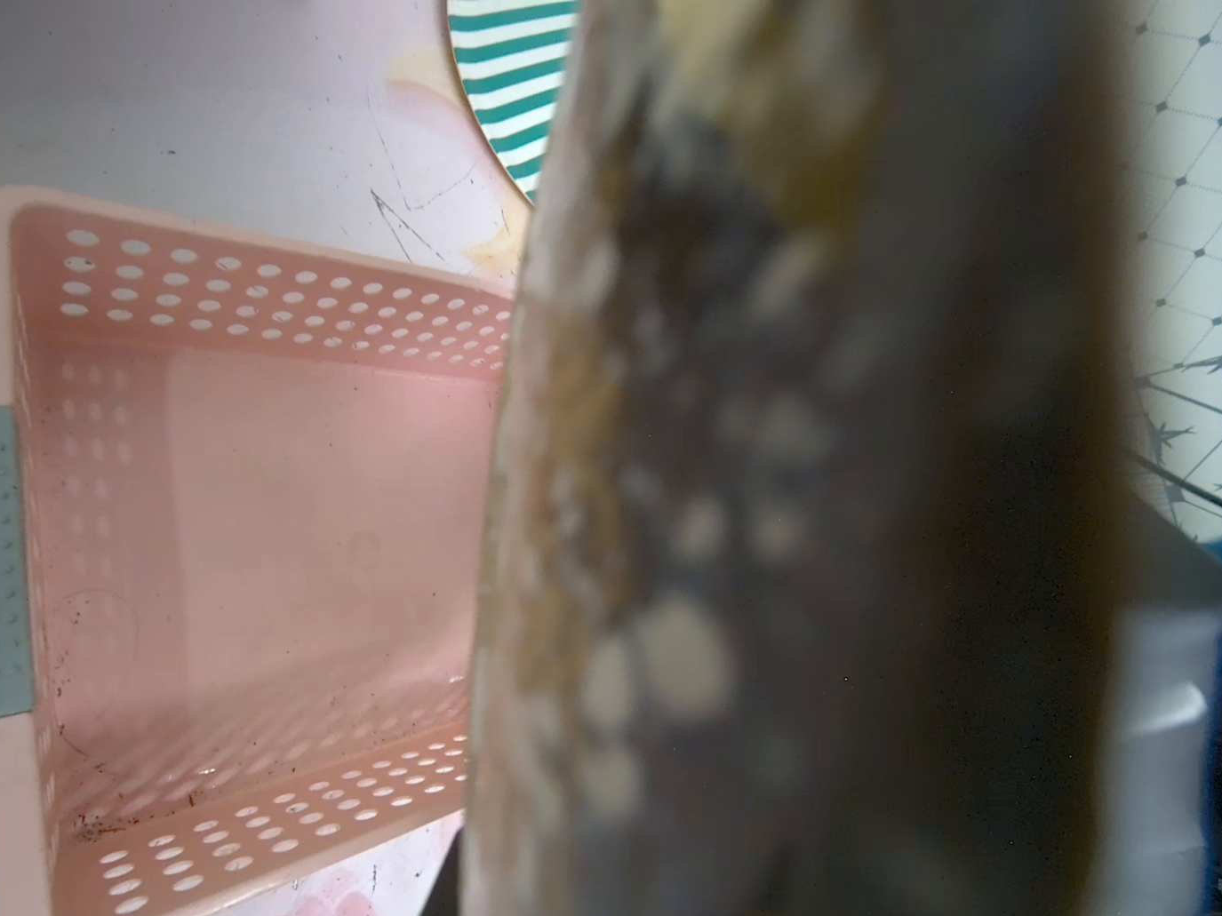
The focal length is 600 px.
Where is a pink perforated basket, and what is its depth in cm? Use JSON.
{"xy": [248, 571], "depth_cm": 27.4}
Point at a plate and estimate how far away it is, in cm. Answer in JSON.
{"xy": [516, 77], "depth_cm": 44.4}
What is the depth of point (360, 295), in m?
0.27
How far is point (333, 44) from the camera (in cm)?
35.2
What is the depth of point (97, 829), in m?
0.23
